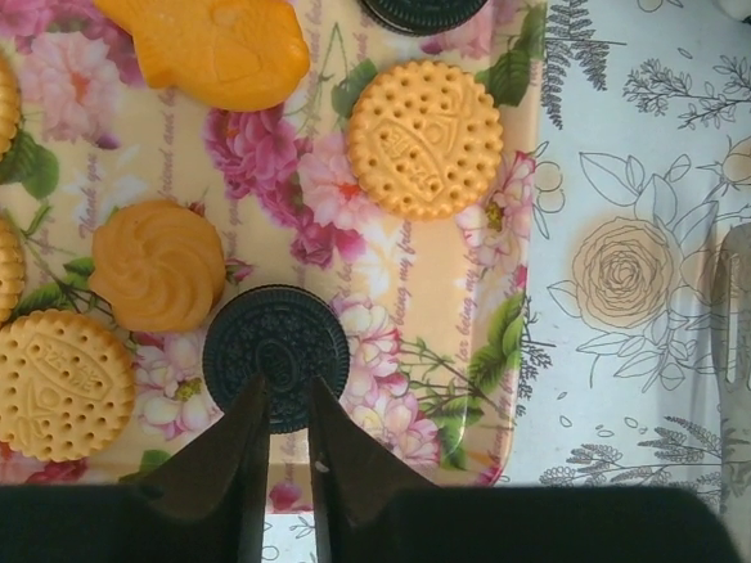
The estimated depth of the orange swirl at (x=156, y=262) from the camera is 16.3 centimeters.
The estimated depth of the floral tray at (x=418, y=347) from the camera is 18.5 centimeters.
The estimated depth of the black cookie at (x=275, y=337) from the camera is 17.0 centimeters.
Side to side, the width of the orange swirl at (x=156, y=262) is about 3.9 centimeters.
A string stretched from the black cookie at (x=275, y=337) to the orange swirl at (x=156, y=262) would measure 4.2 centimeters.
